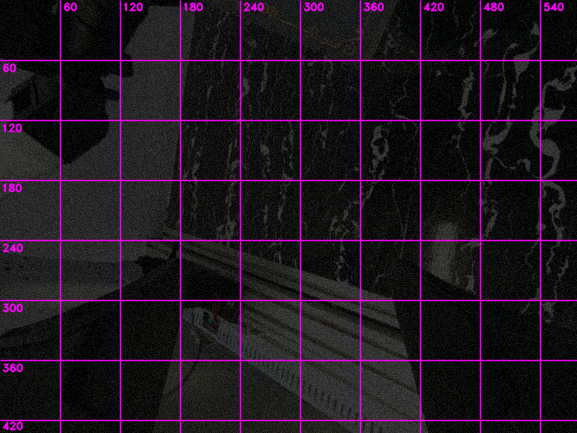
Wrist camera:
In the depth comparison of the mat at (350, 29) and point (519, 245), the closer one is the mat at (350, 29).
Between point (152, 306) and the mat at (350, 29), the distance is 19.8 centimeters.
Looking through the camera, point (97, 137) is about 34.1 centimeters away.
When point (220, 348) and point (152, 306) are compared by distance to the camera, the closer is point (152, 306).
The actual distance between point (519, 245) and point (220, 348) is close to 50.2 centimeters.
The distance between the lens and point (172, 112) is 83.8 centimeters.
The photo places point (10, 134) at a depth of 30.2 centimeters.
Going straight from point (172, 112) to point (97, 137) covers 53.7 centimeters.
